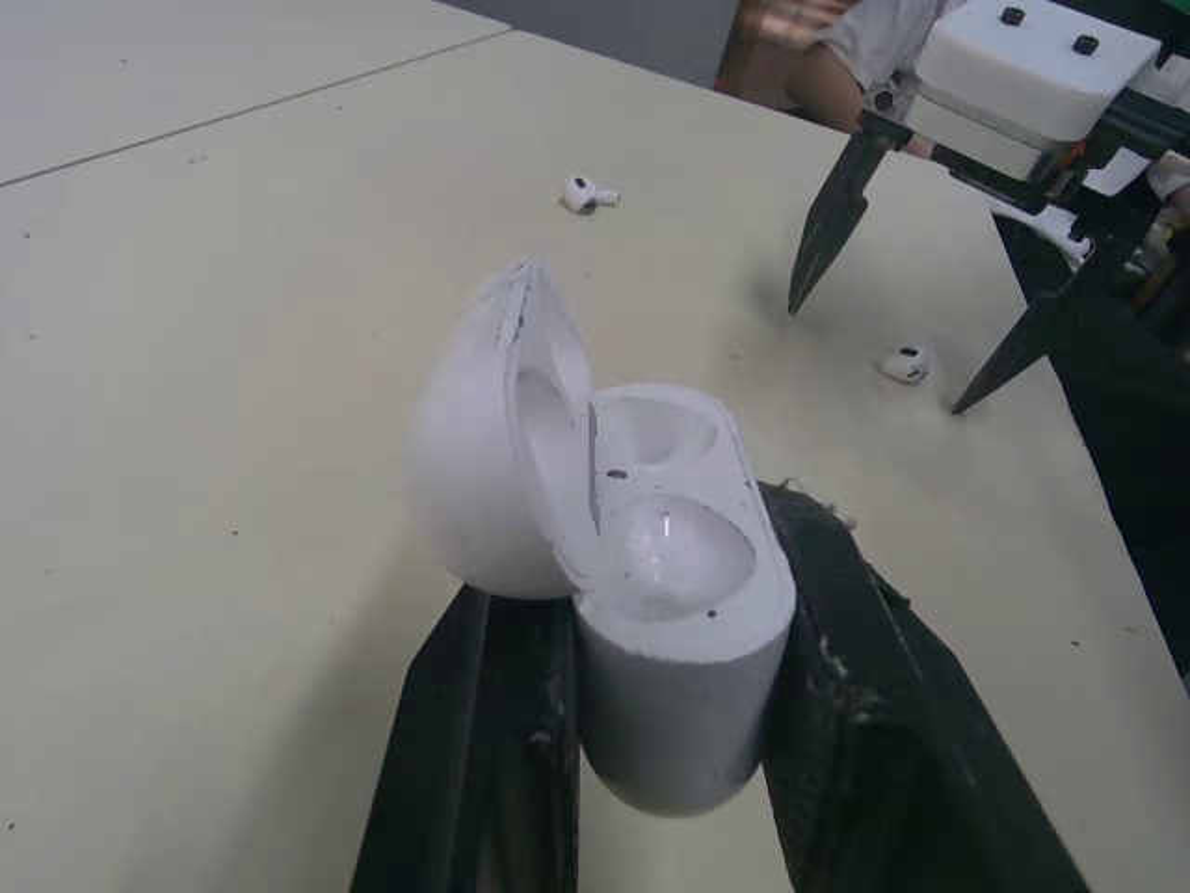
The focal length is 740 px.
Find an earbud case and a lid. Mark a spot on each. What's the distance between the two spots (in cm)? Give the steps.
Earbud case: at (614, 501), depth ≈ 7.6 cm
Lid: at (502, 516), depth ≈ 6.0 cm
Gap across the image ≈ 0.9 cm
Depth gap = 7.6 - 6.0 = 1.6 cm
Distance = √(gap across the image² + depth gap²) = √(0.9² + 1.6²) = 1.8 cm
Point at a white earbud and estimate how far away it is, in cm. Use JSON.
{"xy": [584, 196], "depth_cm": 33.2}
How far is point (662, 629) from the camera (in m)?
0.062
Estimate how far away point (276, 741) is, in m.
0.131
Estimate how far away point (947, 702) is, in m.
0.058
